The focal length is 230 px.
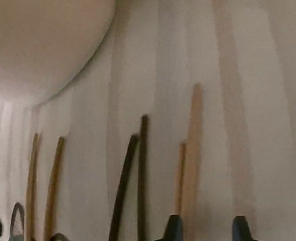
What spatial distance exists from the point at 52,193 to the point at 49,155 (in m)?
0.032

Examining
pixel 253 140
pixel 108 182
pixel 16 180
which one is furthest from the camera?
pixel 16 180

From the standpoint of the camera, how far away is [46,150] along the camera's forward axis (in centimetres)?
19.5

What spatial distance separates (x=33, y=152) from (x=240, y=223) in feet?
0.611

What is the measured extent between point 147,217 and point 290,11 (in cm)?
18.3

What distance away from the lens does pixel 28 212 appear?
7.28 inches

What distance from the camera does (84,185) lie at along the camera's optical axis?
0.168 metres

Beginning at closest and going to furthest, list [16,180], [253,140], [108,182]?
[253,140] < [108,182] < [16,180]

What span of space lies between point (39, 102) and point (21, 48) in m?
0.070

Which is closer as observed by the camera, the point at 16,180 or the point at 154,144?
the point at 154,144

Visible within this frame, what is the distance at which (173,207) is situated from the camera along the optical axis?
0.135 meters

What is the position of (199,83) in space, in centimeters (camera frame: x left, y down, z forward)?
(-3.3, -2.5, 15.1)

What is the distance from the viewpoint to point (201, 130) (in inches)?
5.57

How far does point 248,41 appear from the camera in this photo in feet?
0.480

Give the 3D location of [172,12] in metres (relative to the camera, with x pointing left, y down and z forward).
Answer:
(-0.016, -0.090, 0.180)

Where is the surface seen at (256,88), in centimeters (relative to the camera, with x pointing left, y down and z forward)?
(-6.7, -2.2, 13.5)

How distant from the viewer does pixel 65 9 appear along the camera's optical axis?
0.522ft

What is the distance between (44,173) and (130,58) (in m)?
0.120

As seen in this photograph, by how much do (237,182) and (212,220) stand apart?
27 mm

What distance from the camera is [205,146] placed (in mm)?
138

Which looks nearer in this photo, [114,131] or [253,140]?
[253,140]

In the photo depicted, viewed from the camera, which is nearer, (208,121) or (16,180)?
(208,121)

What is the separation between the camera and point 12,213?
0.651 feet
